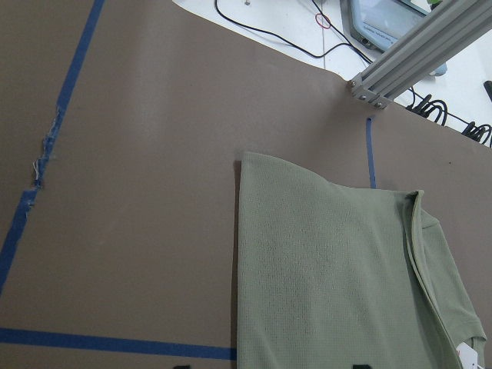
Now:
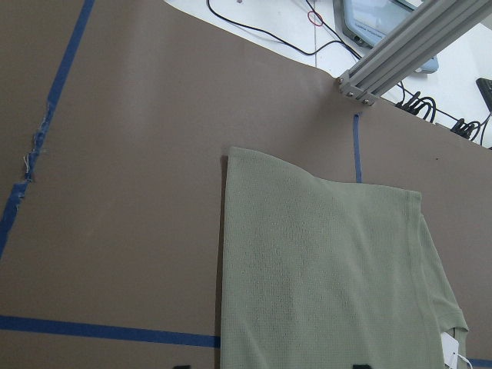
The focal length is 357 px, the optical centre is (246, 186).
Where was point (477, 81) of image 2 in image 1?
[485, 83]
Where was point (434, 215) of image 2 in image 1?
[449, 220]
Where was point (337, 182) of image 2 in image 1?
[352, 187]
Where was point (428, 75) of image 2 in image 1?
[436, 78]
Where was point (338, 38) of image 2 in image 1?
[346, 41]
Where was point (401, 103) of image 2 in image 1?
[411, 106]
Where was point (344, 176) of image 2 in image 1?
[359, 181]
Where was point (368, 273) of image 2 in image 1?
[385, 280]
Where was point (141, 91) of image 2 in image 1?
[152, 94]
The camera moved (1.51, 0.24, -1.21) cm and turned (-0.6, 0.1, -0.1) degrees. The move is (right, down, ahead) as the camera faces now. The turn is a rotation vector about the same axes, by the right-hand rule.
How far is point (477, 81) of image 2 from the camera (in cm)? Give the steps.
In image 1: (485, 83)
Lens distortion: small
With the camera's turn undone = (485, 83) rotated by (0.6, -0.1, 0.1) degrees = (485, 79)
Parallax in x = 485 - 477 = 8 px, too small to triangulate
Depth ≈ 106.1 cm
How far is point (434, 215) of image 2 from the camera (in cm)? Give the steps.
In image 1: (449, 220)
Lens distortion: small
With the camera's turn undone = (449, 220) rotated by (0.6, -0.1, 0.1) degrees = (448, 217)
Parallax in x = 448 - 434 = 14 px
Pixels from centre = 448 - 246 = 202 px
Depth = (focal length × move right - pixels from centre × move ahead) / parallax = (357 × 1.51 - 202 × (-1.21)) / 14 = (539.07 - (-244.42)) / 14 = 783.49 / 14 = 56.0 cm
